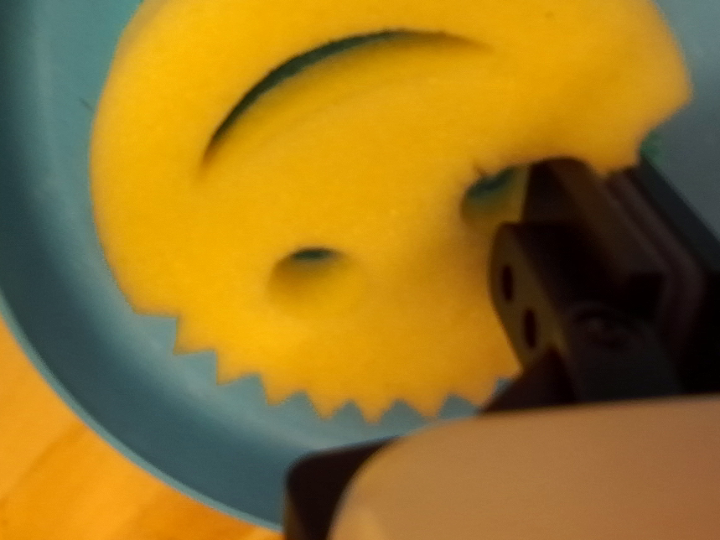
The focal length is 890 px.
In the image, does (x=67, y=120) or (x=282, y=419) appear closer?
(x=67, y=120)

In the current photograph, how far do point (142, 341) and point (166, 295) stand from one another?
5.9 centimetres

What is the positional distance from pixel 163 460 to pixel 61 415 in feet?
0.117

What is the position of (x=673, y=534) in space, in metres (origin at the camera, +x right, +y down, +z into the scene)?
(0.023, 0.020, 0.073)

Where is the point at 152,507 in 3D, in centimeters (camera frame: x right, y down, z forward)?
(-6.1, 7.0, 25.9)

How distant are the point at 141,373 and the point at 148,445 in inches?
0.68

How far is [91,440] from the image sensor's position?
0.779 ft

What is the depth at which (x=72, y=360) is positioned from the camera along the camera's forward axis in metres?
0.195

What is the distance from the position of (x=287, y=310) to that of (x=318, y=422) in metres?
0.082

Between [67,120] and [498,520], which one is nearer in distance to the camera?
[498,520]

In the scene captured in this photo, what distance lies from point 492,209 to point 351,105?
0.035m

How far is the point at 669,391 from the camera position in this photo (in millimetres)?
107

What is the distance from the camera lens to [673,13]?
0.635 feet

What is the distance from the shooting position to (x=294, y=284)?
6.65 inches

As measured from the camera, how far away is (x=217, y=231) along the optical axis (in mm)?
151

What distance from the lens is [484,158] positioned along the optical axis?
149 millimetres

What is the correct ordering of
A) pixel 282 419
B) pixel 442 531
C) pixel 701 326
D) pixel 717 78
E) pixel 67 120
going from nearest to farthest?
1. pixel 442 531
2. pixel 701 326
3. pixel 67 120
4. pixel 717 78
5. pixel 282 419

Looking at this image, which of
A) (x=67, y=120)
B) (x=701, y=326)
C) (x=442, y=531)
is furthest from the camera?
(x=67, y=120)

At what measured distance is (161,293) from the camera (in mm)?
158

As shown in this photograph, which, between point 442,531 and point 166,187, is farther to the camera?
point 166,187

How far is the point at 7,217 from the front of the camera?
0.173 metres

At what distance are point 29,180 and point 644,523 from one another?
14.3 cm

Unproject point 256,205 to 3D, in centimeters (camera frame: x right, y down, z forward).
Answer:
(-1.8, -1.1, 14.9)
